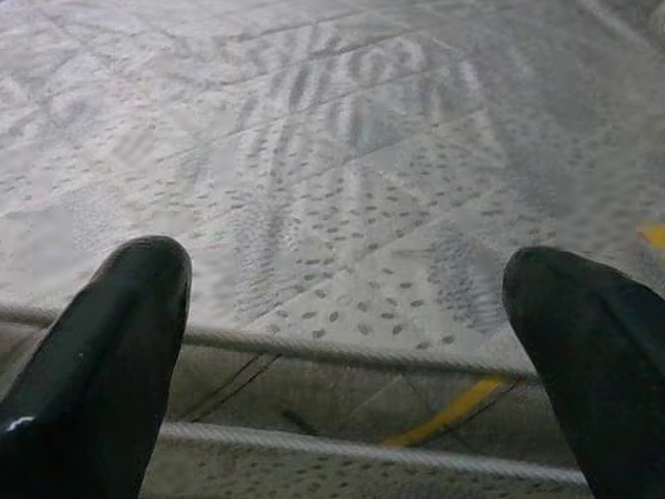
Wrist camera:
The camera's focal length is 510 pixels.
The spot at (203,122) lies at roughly 52.5 centimetres from the camera.
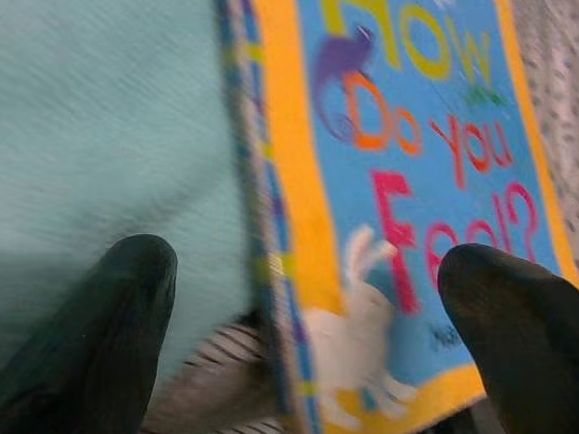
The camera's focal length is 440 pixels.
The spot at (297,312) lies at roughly 10.3 centimetres from the camera.
